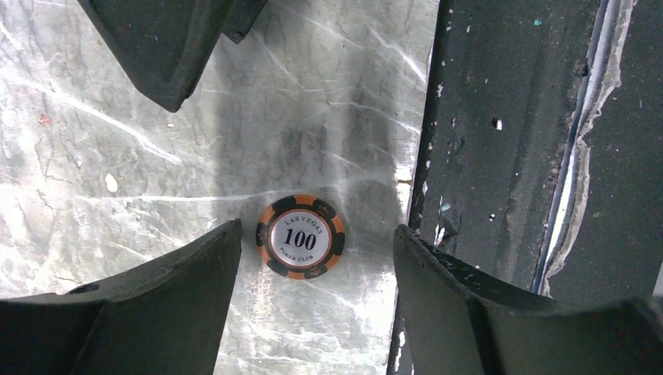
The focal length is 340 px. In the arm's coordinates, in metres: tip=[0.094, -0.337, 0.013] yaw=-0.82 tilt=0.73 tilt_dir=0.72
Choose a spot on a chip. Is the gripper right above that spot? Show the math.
Chip: pixel (300, 230)
Spot straight below the gripper: (316, 227)
Error right in the image ≈ -0.007 m
Error up in the image ≈ -0.002 m
Image right, in the arm's axes = (cos(yaw), sin(yaw)) = (cos(-0.82), sin(-0.82)) = (0.682, -0.731)
Image up, in the arm's axes = (-sin(yaw), cos(yaw)) = (0.731, 0.682)
Move = error right × image right + error up × image up = -0.007 × (0.682, -0.731) + (-0.002) × (0.731, 0.682) = (-0.006, 0.004) m
Goal = tip + move = (0.094, -0.337) + (-0.006, 0.004) = (0.088, -0.333) m
Length of the move = √((-0.006)² + 0.004²) = 0.007 m
Lined up (within 0.02 m)? 0.007 < 0.02, so yes
